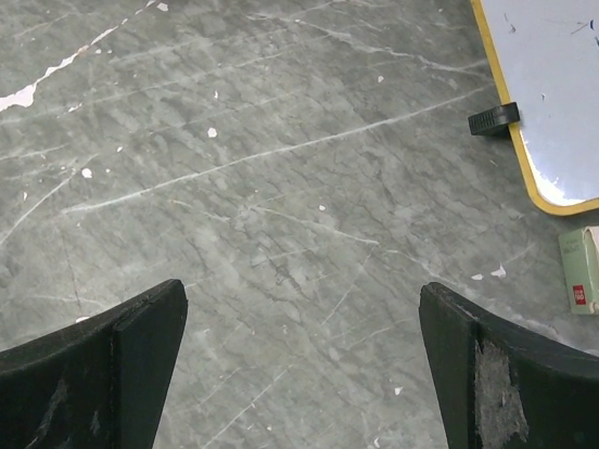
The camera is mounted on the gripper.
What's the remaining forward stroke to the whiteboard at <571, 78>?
167 millimetres
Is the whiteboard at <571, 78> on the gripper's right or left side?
Right
